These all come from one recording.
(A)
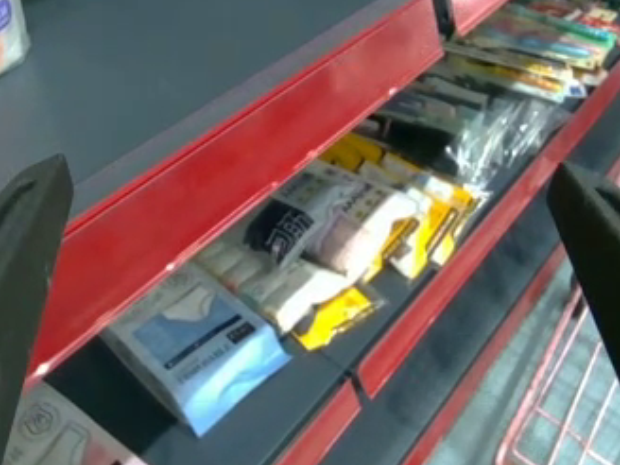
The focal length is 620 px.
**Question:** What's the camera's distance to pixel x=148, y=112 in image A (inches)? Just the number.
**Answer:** 9.6

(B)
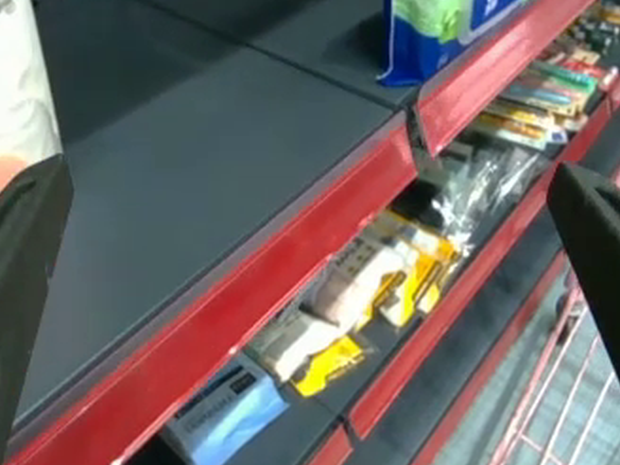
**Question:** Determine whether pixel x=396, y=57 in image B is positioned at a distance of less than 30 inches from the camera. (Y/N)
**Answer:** Y.

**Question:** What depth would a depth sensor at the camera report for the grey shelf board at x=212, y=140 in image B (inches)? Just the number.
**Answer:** 15.2

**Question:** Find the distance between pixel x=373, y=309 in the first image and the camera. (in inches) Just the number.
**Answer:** 27.3

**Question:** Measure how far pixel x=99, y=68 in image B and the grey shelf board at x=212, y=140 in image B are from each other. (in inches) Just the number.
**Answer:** 5.0

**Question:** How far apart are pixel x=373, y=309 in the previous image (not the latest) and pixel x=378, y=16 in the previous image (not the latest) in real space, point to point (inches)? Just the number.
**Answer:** 16.7

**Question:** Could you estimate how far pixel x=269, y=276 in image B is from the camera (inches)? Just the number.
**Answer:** 13.3

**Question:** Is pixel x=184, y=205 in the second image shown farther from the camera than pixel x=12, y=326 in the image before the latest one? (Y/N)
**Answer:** Y.

